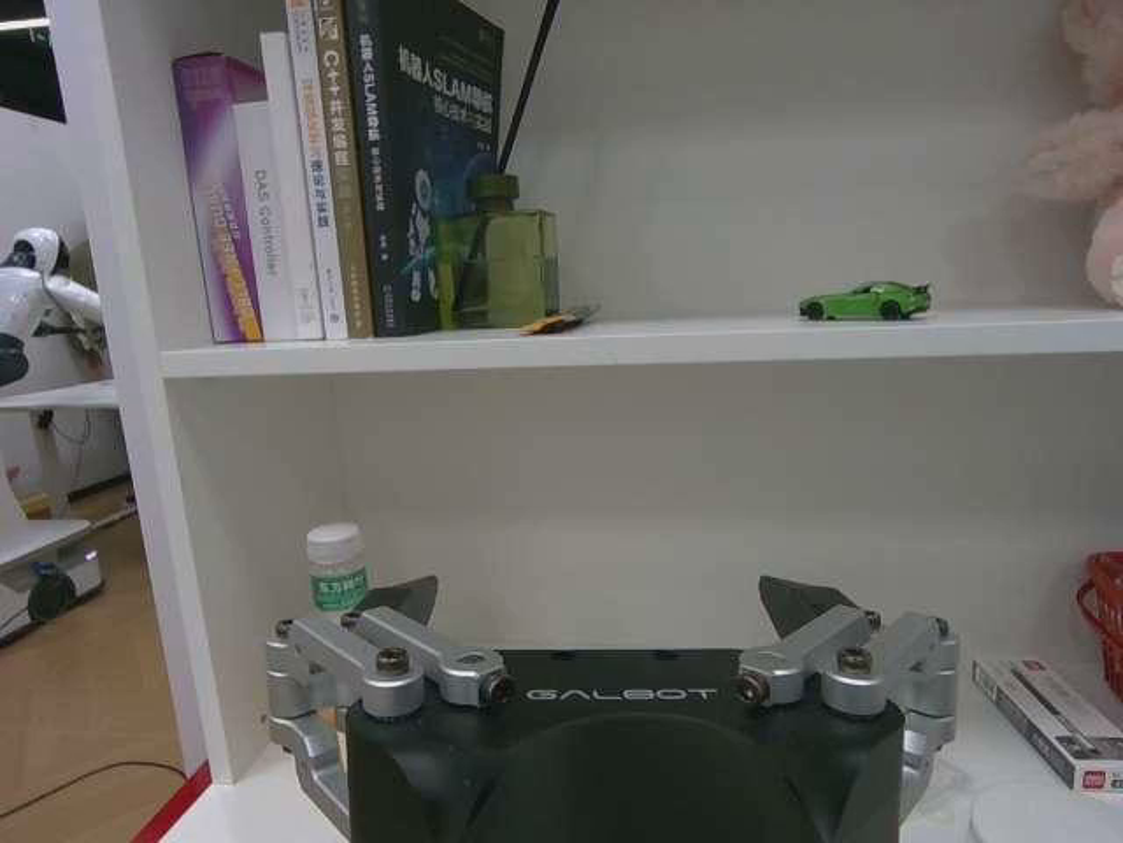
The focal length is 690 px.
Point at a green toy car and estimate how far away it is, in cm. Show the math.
Location: (864, 301)
Edges: (801, 301), (930, 301)
Span in pixels = 930 - 801 = 129 px
True span ~ 8.1 cm
Depth = focal length * true span / span in pixels = 690 * 8.1 / 129 = 43.3 cm
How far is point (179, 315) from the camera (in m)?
0.495
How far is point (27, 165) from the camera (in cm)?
367.4
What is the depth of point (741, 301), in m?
0.638
